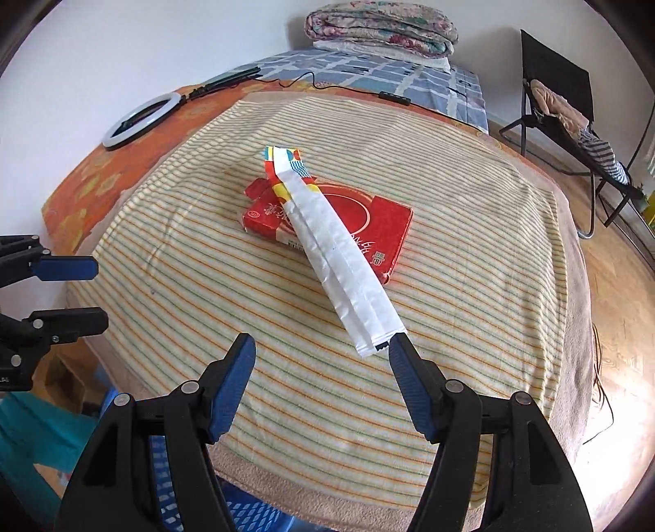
The breadth of the long white wrapper at (364, 309) is about 1.4 in.
The distance from the camera to the long white wrapper at (364, 309) comes out to 6.3 in.
The camera sees the red carton at (378, 222) at a depth of 8.1 in.
The vector from the long white wrapper at (364, 309) to the red carton at (378, 222) has a length of 3.3 in.
